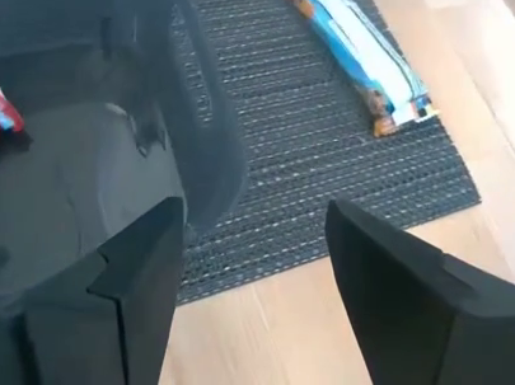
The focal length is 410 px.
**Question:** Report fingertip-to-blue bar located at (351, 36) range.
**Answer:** 17.4 centimeters

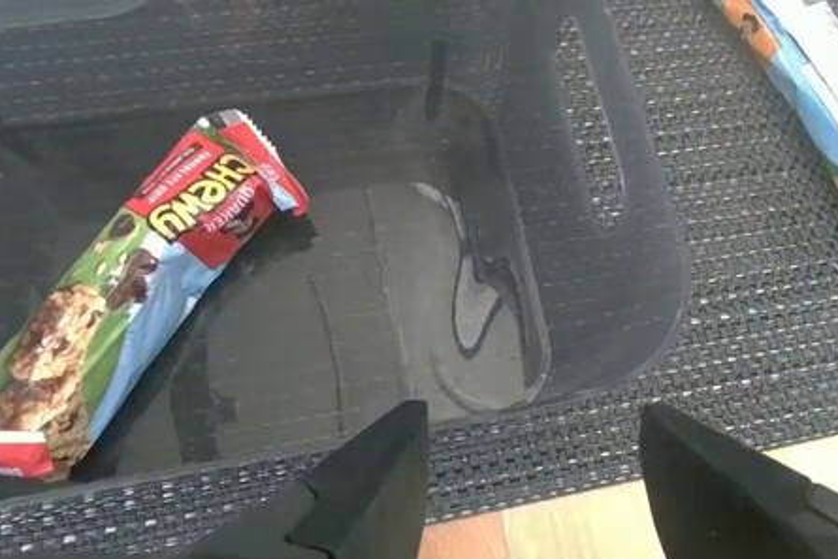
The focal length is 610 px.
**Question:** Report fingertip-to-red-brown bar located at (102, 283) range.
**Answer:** 12.2 centimeters

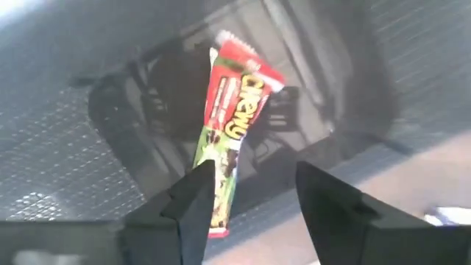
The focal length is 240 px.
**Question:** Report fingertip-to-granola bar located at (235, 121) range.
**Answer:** 3.1 centimeters

